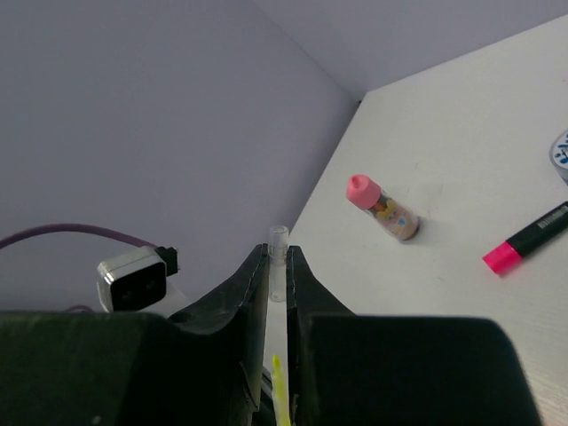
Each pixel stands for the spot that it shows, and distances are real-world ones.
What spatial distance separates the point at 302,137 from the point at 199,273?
421 millimetres

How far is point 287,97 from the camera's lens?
874 mm

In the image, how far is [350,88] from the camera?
933 millimetres

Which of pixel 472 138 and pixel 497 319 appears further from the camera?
pixel 472 138

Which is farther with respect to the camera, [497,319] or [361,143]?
[361,143]

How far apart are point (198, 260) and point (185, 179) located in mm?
180

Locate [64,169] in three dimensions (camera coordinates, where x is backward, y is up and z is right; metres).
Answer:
(-0.646, 0.076, -0.426)

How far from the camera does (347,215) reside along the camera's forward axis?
2.246 ft

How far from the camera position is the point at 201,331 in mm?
61

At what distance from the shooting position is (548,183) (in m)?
0.40

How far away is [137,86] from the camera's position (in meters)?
0.71

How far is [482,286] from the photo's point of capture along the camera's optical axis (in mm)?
396

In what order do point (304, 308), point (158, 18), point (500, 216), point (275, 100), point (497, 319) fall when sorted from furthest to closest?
point (275, 100) > point (158, 18) > point (500, 216) > point (497, 319) > point (304, 308)

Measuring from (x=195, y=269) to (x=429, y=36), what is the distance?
2.221 feet

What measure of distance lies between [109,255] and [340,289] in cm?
45.4

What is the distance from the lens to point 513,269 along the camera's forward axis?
379 mm

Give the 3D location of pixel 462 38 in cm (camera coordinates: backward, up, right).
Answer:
(-64.0, 31.9, 31.8)
